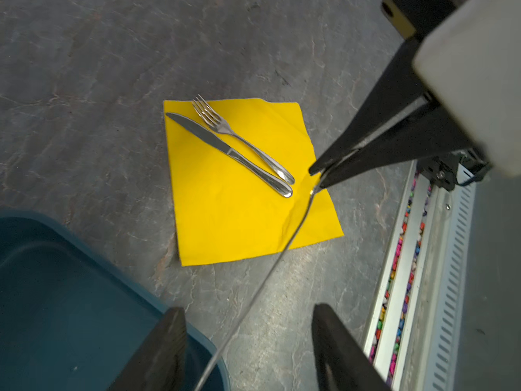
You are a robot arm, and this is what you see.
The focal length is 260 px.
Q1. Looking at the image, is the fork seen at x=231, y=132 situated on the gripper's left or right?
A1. Left

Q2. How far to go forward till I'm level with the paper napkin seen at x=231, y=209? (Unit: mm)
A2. ~204 mm

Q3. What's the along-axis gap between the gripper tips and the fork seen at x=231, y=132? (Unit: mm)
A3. ~273 mm

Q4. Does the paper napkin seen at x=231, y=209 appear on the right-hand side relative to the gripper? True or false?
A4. False

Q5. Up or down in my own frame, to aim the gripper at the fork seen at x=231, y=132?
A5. Down

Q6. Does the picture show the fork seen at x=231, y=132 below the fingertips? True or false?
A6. False

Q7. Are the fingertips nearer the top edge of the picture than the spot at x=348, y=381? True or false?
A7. True

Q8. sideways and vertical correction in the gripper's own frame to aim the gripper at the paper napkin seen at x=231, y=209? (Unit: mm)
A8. Left 13 mm; down 92 mm

